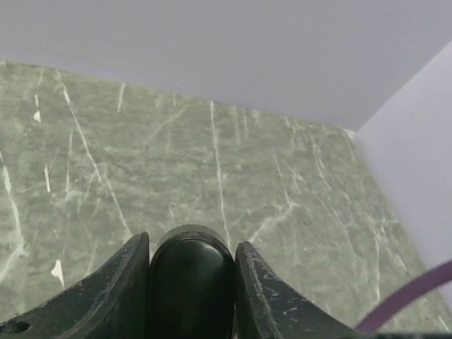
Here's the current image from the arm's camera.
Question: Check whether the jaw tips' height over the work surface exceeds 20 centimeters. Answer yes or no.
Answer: yes

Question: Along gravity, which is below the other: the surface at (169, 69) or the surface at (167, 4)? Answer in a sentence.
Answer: Of the surface at (169, 69) and the surface at (167, 4), the surface at (169, 69) is lower.

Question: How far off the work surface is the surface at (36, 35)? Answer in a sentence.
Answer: Measured up from the work surface, the surface at (36, 35) is at 4.0 centimeters.

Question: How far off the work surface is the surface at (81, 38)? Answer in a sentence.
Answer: The surface at (81, 38) is 5.2 centimeters above the work surface.

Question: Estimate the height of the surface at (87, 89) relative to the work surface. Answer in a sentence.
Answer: Relative to the work surface, the height of the surface at (87, 89) is 0.0 centimeters.

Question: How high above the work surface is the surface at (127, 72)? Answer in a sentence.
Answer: Relative to the work surface, the height of the surface at (127, 72) is 1.5 centimeters.

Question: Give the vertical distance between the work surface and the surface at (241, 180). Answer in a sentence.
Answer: Measured up from the work surface, the surface at (241, 180) is at 0.0 centimeters.

